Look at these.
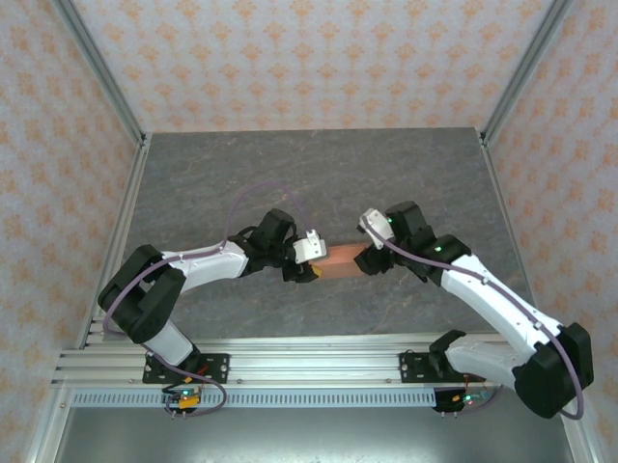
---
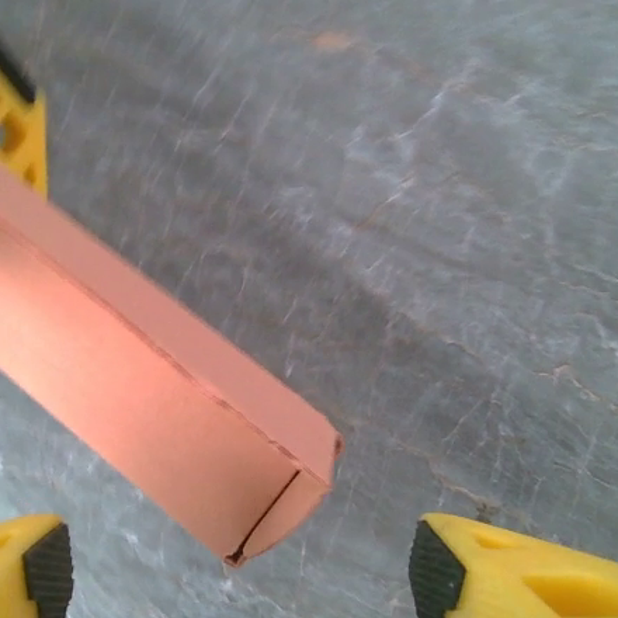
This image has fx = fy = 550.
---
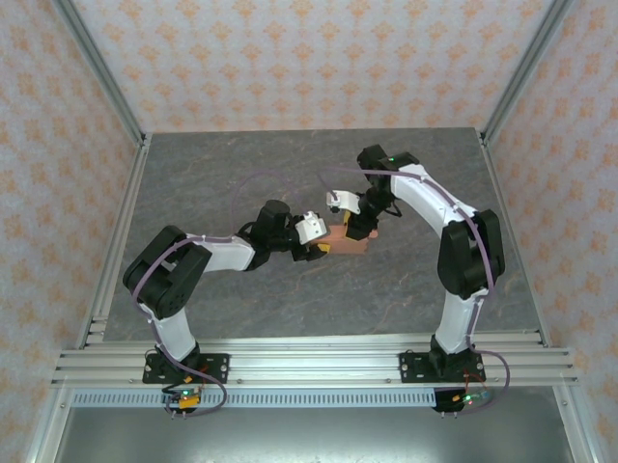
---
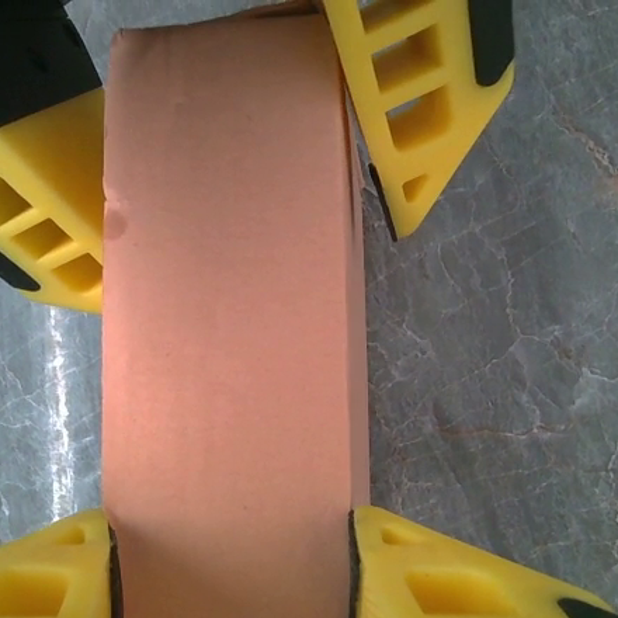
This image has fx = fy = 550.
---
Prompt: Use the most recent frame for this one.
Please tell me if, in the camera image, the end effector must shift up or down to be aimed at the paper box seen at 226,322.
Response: up

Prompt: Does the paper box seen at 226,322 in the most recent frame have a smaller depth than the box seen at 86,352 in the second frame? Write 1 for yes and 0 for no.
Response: 1

